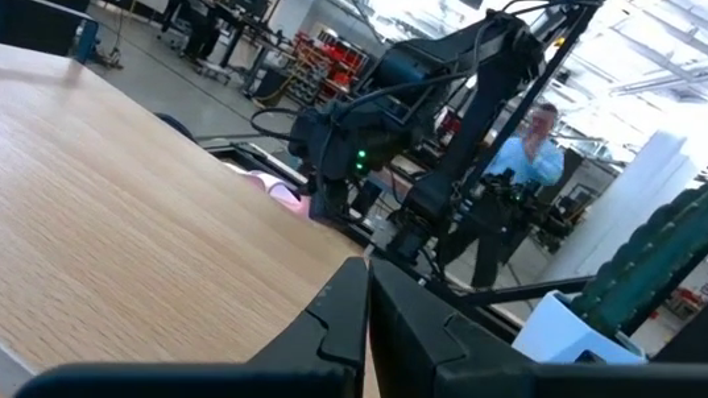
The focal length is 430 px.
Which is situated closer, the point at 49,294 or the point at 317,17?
the point at 49,294

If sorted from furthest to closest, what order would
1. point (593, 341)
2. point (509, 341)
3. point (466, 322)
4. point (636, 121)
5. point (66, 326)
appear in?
point (636, 121), point (509, 341), point (593, 341), point (66, 326), point (466, 322)

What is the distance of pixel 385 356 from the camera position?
8.3cm

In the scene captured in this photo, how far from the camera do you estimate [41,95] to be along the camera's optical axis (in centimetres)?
23.3

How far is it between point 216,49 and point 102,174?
16.618 ft

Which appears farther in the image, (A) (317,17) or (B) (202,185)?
(A) (317,17)

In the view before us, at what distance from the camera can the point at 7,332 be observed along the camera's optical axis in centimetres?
10.7

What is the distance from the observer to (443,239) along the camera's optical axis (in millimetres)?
778

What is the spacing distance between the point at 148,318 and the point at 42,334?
30 millimetres

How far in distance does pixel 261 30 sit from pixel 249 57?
0.316 metres

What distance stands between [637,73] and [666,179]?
111.8cm

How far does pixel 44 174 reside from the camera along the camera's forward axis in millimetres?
171

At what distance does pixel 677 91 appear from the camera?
150.49 inches

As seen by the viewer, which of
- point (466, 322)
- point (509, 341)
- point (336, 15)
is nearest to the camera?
point (466, 322)

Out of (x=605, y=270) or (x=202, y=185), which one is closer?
(x=202, y=185)

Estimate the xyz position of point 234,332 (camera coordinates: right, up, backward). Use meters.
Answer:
(-0.043, -0.048, -0.150)

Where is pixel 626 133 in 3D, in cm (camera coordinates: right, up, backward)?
(250.8, 60.0, -402.2)

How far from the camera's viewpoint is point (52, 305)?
0.396ft

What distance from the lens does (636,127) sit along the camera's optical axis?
4003 mm

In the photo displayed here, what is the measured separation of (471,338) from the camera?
0.214 feet

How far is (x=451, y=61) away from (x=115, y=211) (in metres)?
0.408

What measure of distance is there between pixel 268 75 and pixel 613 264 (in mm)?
4715

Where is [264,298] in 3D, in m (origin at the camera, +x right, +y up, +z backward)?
(-0.038, -0.042, -0.178)
